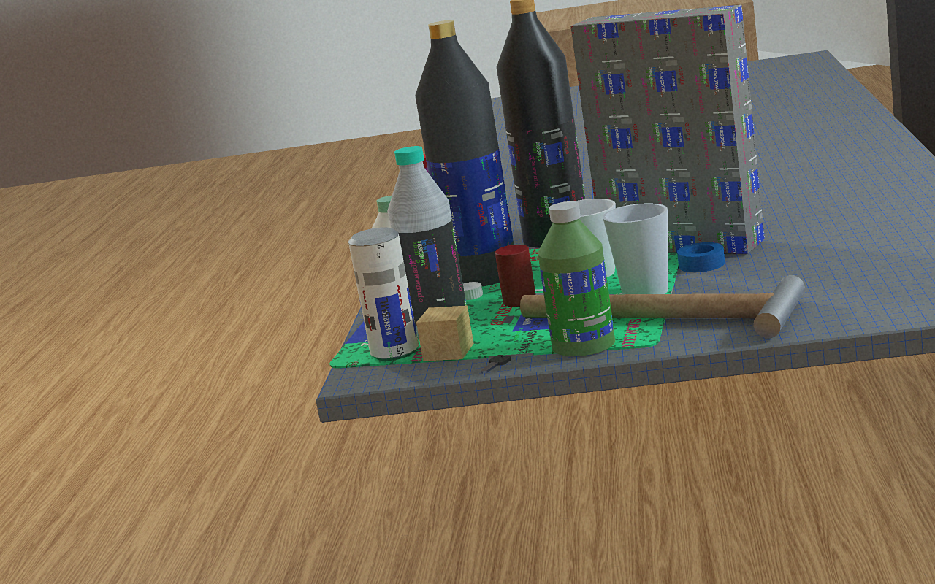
How much is the distance from the bottle located at 575,285 to the cap located at 472,290? In feet, please. No need to be exact. Tell me briefly.

Estimated: 1 ft.

Could you estimate how far the cap located at 472,290 is from the camera? In feet, please. No need to be exact. Tell me briefly.

5 ft, roughly.

Judging from the image, how far is point 405,132 from the key located at 496,362? In feet, please. No need to be exact. Tell me briefly.

Around 16 ft, point to point.

depth of point 673,255
In feet, please. No need to be exact. Tell me briefly.

Depth: 5 ft.

At what distance from the camera does point 405,132 appear? In feet, please. No need to be exact. Tell me briefly.

20 ft, roughly.

Depth reading at the hammer located at 700,306? In feet, please. No need to be exact. Tell me briefly.

Close to 5 ft.

Identify the one closer to the camera: the bottle located at 575,285 or point 535,284. Tell me briefly.

The bottle located at 575,285.

Quick one: depth of the key located at 496,362? In feet, please. No need to be exact. Tell me briefly.

Around 5 ft.

